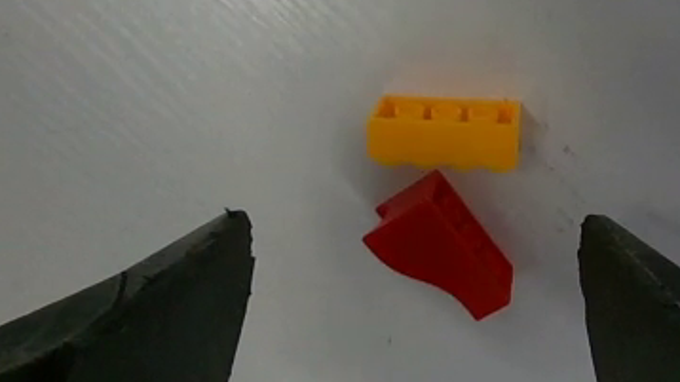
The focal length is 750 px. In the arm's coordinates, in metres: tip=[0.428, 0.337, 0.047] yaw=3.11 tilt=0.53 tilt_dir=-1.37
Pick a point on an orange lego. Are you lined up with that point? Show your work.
Orange lego: at (413, 132)
Going straight down, the gripper lands at: (423, 200)
Gap right in the image ≈ -0.002 m
Gap up in the image ≈ 0.016 m
Image right, in the arm's axes = (cos(yaw), sin(yaw)) = (cos(3.11), sin(3.11)) = (-1.000, 0.032)
Image up, in the arm's axes = (-sin(yaw), cos(yaw)) = (-0.032, -1.000)
Move = gap right × image right + gap up × image up = -0.002 × (-1.000, 0.032) + 0.016 × (-0.032, -1.000) = (0.001, -0.016) m
Goal = tip + move = (0.428, 0.337) + (0.001, -0.016) = (0.429, 0.321) m
Distance to move = √(0.001² + (-0.016)²) = 0.016 m
Lined up (within 0.02 m)? 0.016 < 0.02, so yes
